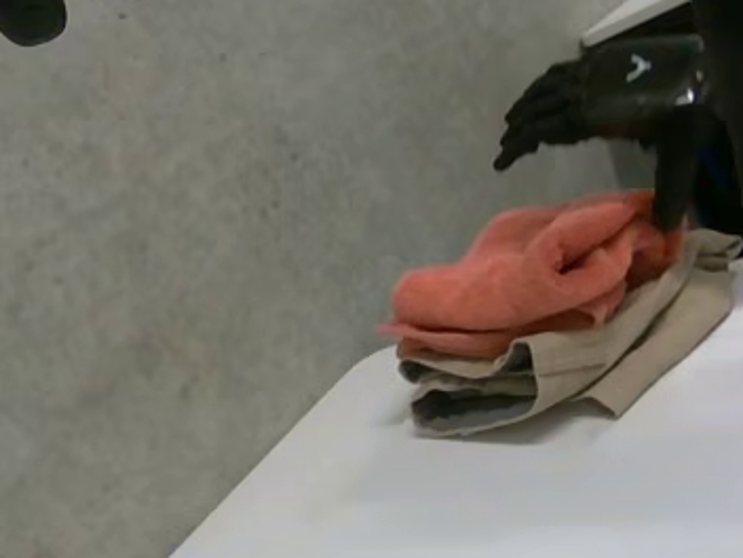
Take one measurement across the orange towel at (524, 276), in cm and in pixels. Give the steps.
Physical size ≈ 21.9 cm
Edges: (396, 317), (664, 233)
Size in pixels = √((664 - 396)² + (317 - 233)²) = 281 px
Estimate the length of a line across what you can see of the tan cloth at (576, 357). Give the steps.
Physical size ≈ 26.4 cm
Edges: (418, 424), (731, 292)
Size in pixels = √((731 - 418)² + (424 - 292)²) = 340 px
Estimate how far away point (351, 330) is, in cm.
99.3
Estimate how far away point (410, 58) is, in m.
1.239
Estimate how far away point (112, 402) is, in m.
0.743
